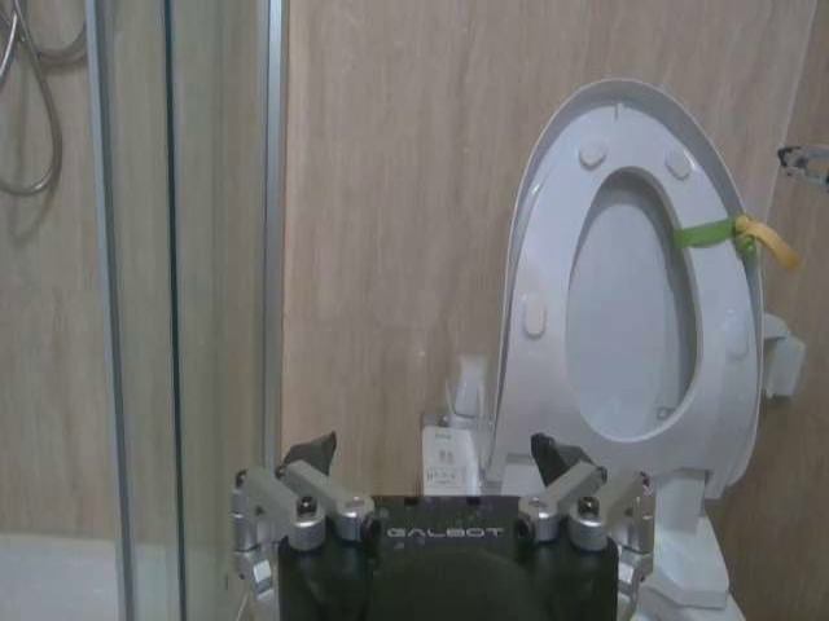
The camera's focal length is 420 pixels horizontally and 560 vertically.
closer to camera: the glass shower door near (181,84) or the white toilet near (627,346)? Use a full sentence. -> Between the glass shower door near (181,84) and the white toilet near (627,346), the one more in the foreground is the glass shower door.
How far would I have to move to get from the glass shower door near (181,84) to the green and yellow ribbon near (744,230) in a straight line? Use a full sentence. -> The glass shower door near (181,84) and the green and yellow ribbon near (744,230) sit about 786 mm from each other.
